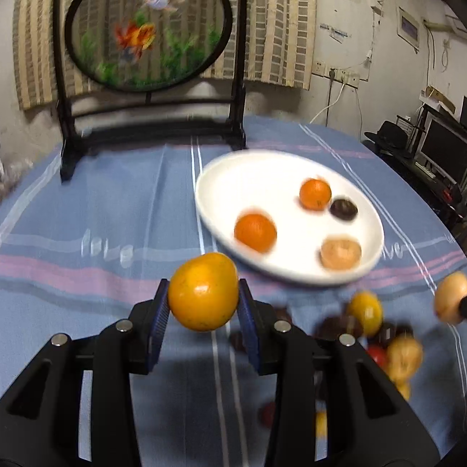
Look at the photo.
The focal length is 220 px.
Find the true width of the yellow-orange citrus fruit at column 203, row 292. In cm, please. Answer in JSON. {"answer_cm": 3.5}
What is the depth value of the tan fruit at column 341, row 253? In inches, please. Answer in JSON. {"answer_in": 7.2}
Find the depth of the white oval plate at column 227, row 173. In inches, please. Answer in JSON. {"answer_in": 12.4}
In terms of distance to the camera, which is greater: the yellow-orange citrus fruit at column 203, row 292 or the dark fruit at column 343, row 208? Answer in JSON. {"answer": "dark fruit"}
